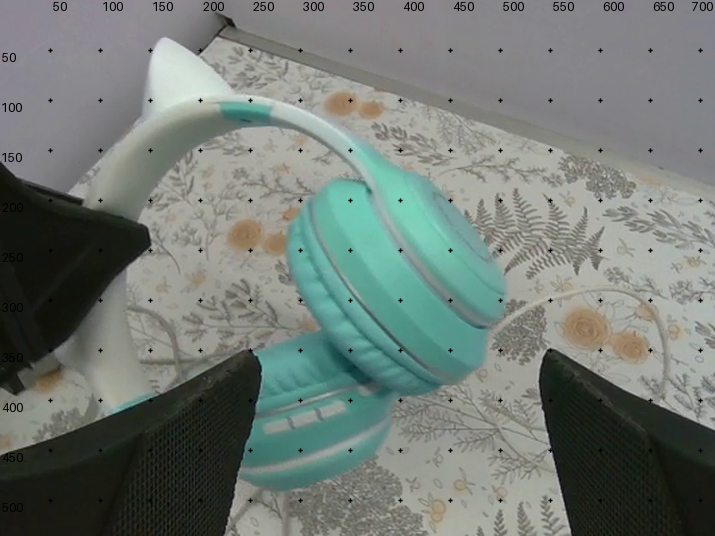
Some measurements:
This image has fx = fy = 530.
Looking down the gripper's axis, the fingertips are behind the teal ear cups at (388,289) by 3.2 cm.
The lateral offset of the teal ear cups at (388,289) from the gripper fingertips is 0.3 cm to the left.
